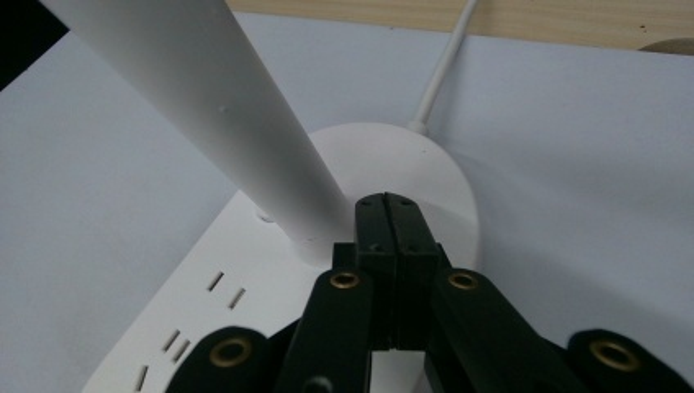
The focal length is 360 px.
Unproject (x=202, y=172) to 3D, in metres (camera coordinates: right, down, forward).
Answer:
(-0.085, -0.014, 0.210)

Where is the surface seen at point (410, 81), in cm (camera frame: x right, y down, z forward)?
(3.4, -6.2, 19.3)

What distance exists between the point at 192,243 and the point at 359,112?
4.41 inches

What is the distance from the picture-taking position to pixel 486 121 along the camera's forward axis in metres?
0.163

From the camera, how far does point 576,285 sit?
0.118m

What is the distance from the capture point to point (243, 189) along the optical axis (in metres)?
0.088

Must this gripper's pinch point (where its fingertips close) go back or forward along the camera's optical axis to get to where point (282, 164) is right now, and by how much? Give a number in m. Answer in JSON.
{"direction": "back", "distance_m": 0.030}

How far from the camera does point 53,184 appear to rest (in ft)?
0.858

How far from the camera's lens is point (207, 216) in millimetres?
191

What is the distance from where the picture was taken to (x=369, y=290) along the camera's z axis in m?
0.065

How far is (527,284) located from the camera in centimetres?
12.3

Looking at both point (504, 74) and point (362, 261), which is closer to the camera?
point (362, 261)

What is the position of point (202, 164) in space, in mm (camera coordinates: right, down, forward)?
(-87, -19, 214)

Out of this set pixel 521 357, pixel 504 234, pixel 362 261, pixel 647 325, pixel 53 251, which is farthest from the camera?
pixel 53 251

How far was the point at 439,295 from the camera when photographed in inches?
2.59

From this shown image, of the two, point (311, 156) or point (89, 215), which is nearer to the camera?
point (311, 156)

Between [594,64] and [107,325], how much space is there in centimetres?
26.3

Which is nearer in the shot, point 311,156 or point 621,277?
point 311,156

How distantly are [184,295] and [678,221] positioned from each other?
0.174 m

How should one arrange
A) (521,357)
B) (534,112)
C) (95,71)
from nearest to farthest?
(521,357) < (534,112) < (95,71)

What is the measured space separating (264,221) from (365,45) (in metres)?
0.141

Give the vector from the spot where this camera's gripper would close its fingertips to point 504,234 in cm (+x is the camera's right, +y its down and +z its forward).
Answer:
(5.1, 0.8, 2.3)

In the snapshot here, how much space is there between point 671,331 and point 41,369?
0.262m

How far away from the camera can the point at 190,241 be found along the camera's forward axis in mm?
186

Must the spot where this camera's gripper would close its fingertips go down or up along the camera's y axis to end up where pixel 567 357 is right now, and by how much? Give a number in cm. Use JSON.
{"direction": "down", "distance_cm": 1.8}

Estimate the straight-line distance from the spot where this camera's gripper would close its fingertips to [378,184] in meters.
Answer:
0.020
